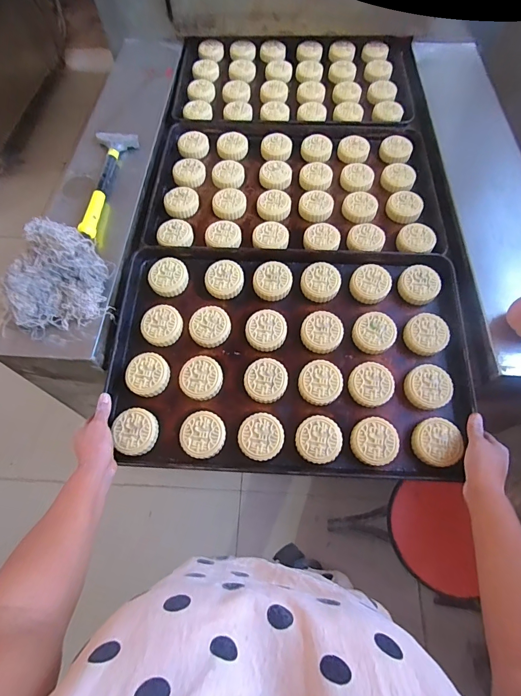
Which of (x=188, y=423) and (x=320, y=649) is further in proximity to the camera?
(x=188, y=423)

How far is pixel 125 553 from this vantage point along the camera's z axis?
4.118 feet

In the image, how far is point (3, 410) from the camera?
1544mm

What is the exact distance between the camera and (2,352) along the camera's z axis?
609 millimetres

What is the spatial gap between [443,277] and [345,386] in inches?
10.45

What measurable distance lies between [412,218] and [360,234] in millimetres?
135

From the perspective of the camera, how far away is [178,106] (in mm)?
931

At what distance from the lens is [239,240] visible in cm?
73.6

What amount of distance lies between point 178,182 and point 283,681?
0.848 meters

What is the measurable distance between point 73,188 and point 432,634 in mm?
1579

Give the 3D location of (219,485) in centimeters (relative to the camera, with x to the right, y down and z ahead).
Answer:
(-15.1, 50.9, 135.7)

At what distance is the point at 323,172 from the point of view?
2.646ft

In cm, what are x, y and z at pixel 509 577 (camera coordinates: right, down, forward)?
(25.8, 23.7, 37.8)

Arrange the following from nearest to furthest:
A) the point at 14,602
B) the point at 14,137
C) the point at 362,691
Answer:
the point at 362,691, the point at 14,602, the point at 14,137

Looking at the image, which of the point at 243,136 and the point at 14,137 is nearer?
the point at 243,136

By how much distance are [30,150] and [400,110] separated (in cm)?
231.4

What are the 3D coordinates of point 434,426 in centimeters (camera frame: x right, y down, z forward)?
(27.2, 12.2, 57.1)

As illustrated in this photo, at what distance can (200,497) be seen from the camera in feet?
4.433

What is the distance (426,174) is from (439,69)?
395 millimetres

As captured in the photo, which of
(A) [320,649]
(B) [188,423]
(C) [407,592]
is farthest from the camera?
(C) [407,592]

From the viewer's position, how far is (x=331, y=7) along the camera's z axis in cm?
97.1

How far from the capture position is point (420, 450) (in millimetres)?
564

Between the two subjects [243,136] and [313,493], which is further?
[313,493]
